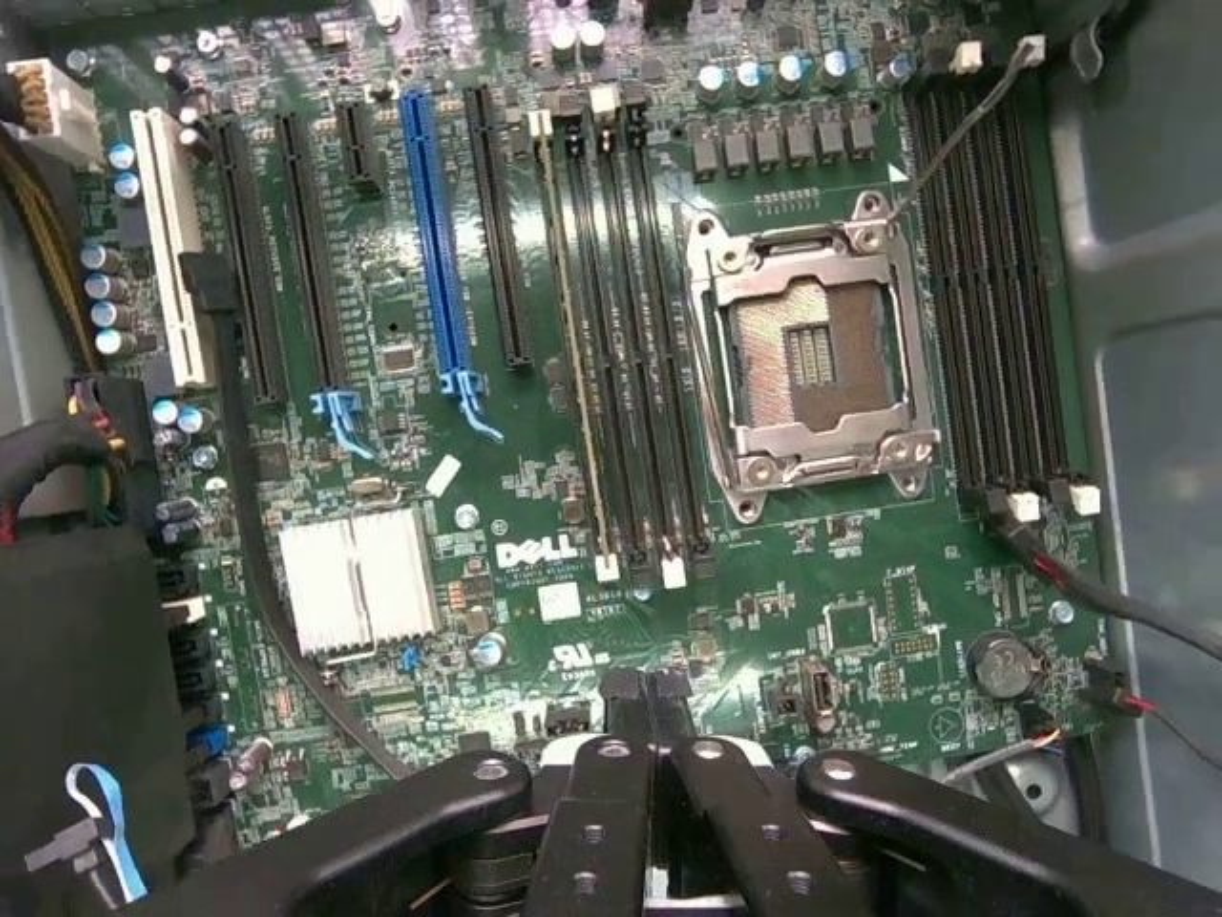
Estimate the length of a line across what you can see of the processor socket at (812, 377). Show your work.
Physical span ≈ 8.4 cm
Opposite edges: (790, 230), (828, 481)
Span in pixels = √((828 - 790)² + (481 - 230)²) = 254 px
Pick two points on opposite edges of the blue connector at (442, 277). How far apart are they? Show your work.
Physical span ≈ 10.9 cm
Opposite edges: (404, 95), (475, 428)
Span in pixels = √((475 - 404)² + (428 - 95)²) = 340 px
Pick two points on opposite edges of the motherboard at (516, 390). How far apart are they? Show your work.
Physical span ≈ 30.6 cm
Opposite edges: (152, 434), (1068, 326)
Span in pixels = √((1068 - 152)² + (434 - 326)²) = 922 px
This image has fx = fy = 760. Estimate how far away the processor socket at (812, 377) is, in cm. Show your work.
Depth = focal length · physical span / span in pixels = 760 · 8.4 / 254 = 25.1 cm
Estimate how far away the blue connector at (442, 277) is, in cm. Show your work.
Depth = focal length · physical span / span in pixels = 760 · 10.9 / 340 = 24.4 cm
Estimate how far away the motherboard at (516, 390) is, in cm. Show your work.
Depth = focal length · physical span / span in pixels = 760 · 30.6 / 922 = 25.2 cm
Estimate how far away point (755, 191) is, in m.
0.250
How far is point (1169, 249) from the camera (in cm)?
21.4
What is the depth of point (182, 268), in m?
0.224
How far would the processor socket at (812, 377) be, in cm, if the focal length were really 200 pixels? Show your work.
Depth = focal length · physical span / span in pixels = 200 · 8.4 / 254 = 6.6 cm
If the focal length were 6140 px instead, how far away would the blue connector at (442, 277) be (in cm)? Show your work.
Depth = focal length · physical span / span in pixels = 6140 · 10.9 / 340 = 196.8 cm
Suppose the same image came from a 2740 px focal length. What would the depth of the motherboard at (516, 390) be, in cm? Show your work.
Depth = focal length · physical span / span in pixels = 2740 · 30.6 / 922 = 90.9 cm
